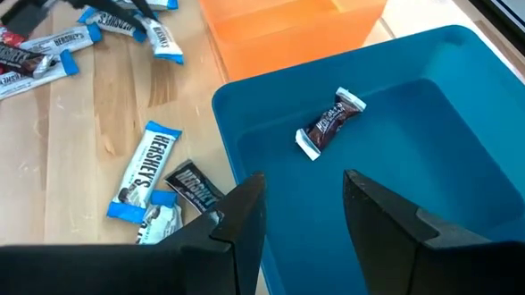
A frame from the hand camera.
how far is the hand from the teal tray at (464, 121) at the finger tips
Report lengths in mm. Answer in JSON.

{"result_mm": 264}

